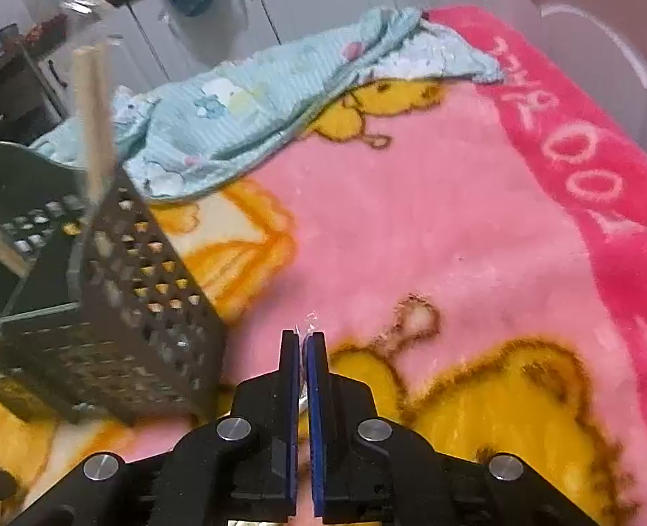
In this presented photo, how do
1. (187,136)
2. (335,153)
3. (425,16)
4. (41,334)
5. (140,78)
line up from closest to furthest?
(41,334)
(335,153)
(187,136)
(425,16)
(140,78)

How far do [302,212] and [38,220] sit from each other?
0.176 metres

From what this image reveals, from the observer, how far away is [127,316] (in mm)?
161

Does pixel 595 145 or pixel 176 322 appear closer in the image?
pixel 176 322

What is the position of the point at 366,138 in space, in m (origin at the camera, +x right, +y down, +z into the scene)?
(0.035, -0.101, 0.334)

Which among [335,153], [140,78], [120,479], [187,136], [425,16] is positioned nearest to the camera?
[120,479]

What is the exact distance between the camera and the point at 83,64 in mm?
140

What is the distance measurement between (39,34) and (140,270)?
1.512 meters

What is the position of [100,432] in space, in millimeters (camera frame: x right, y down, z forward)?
(-137, 108, 222)

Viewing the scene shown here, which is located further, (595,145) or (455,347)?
(595,145)

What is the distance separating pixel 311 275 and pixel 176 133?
0.777 ft

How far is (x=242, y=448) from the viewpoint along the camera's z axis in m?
0.076

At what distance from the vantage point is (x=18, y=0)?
1.147 metres

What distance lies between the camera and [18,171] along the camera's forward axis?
0.569 ft

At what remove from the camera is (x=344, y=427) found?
0.280ft

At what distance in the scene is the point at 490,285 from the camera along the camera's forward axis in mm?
211

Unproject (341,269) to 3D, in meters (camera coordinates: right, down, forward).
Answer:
(0.011, 0.004, 0.253)

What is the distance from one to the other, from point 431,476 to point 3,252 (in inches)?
9.67

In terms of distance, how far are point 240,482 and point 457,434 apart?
0.130m

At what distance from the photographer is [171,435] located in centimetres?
21.1

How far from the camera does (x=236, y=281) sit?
273 mm

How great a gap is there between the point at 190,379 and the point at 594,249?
0.740 feet

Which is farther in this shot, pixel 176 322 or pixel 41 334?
pixel 176 322
